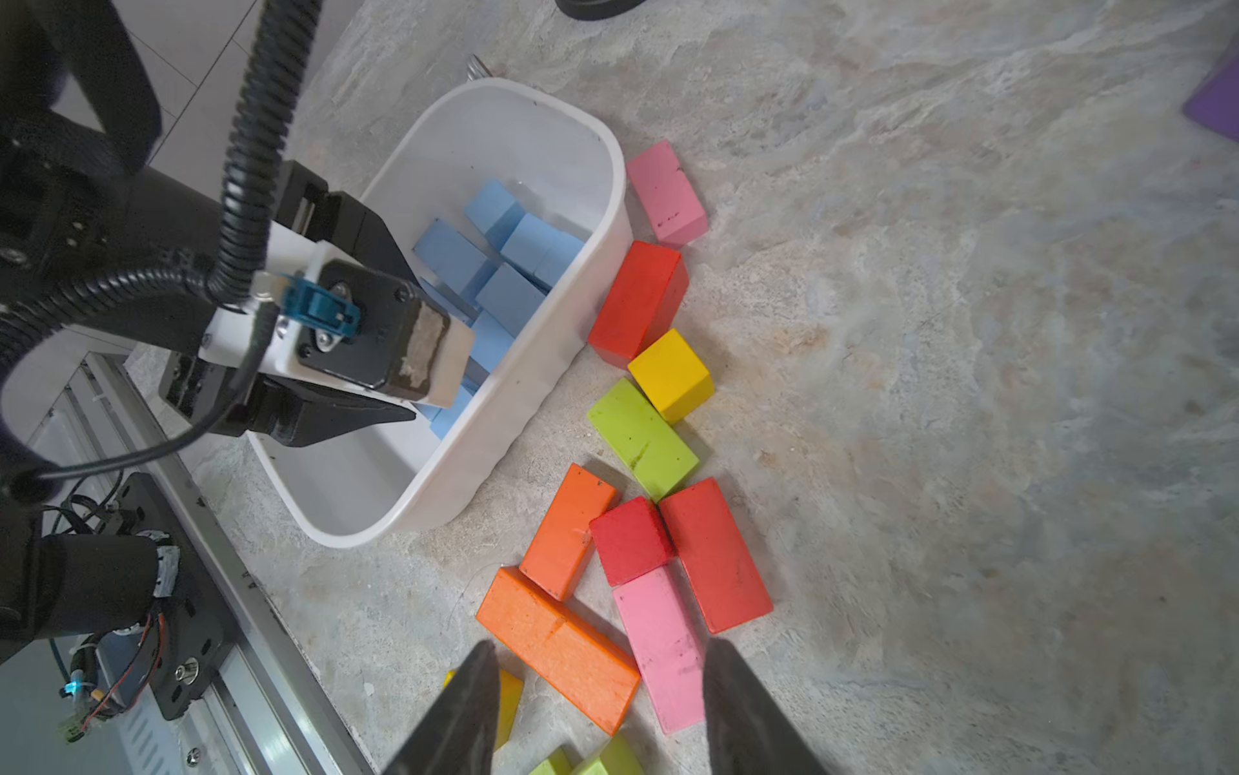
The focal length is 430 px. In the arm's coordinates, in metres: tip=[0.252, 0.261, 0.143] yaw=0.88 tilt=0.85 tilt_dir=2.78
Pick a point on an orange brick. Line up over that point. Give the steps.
Orange brick: pixel (555, 645)
Where the gripper would land: (692, 613)
Error right in the image ≈ -0.068 m
Error up in the image ≈ -0.016 m
Image right, in the arm's axes = (cos(yaw), sin(yaw)) = (cos(0.88), sin(0.88)) = (0.637, 0.771)
Image up, in the arm's axes = (-sin(yaw), cos(yaw)) = (-0.771, 0.637)
Move = error right × image right + error up × image up = -0.068 × (0.637, 0.771) + (-0.016) × (-0.771, 0.637) = (-0.031, -0.063) m
New position = tip + move = (0.252, 0.261) + (-0.031, -0.063) = (0.221, 0.198) m
Distance to move = √((-0.031)² + (-0.063)²) = 0.070 m
Lined up already (within 0.02 m)? 0.070 ≥ 0.02, so no
